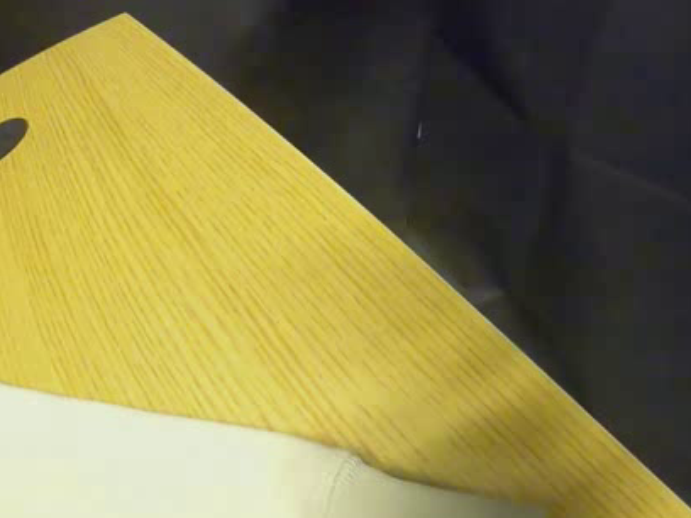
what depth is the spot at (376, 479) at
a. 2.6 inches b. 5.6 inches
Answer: b.
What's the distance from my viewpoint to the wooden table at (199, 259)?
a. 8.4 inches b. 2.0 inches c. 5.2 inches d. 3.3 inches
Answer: a.
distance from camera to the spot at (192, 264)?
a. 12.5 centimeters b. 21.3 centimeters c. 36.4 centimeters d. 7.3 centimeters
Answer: b.
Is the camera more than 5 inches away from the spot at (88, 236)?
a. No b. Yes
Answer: b.
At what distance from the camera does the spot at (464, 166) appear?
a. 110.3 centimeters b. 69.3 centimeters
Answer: b.
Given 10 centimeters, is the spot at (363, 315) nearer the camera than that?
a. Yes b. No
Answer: b.
